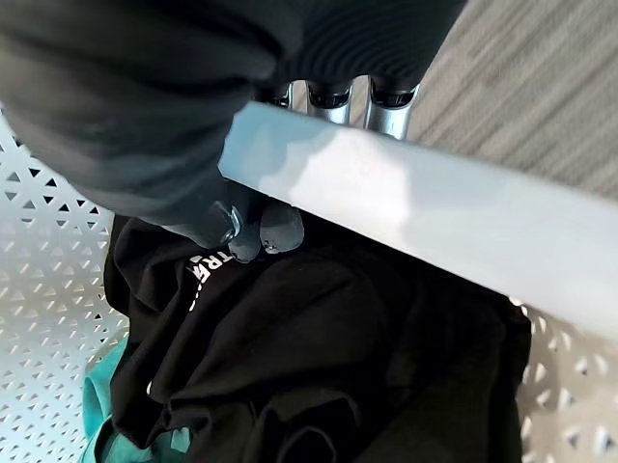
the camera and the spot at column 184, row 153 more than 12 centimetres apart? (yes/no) No.
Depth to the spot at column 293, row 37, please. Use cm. Roughly 5.7 centimetres.
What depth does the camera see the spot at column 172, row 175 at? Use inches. I'd estimate 2.7 inches.
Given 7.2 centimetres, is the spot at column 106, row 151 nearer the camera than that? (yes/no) Yes.
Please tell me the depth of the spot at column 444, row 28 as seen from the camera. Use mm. The spot at column 444, row 28 sits about 71 millimetres away.
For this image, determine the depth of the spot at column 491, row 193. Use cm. Depth: 7.4 centimetres.
